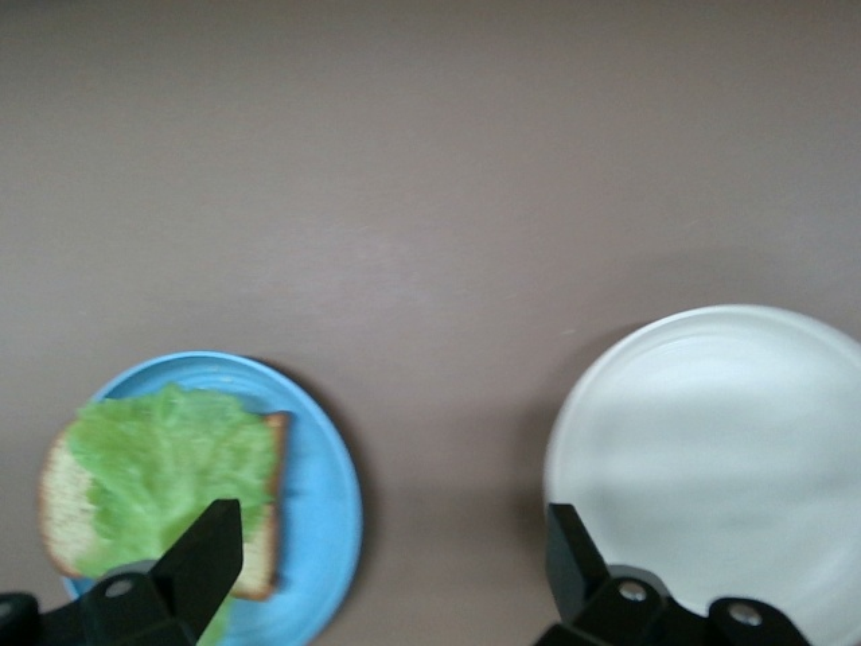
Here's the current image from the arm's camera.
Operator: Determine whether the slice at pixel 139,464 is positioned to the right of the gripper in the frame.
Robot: No
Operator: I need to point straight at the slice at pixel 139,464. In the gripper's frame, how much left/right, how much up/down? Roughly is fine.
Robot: Left: 15 cm and down: 3 cm
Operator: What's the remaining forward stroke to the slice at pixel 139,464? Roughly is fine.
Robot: 12 cm
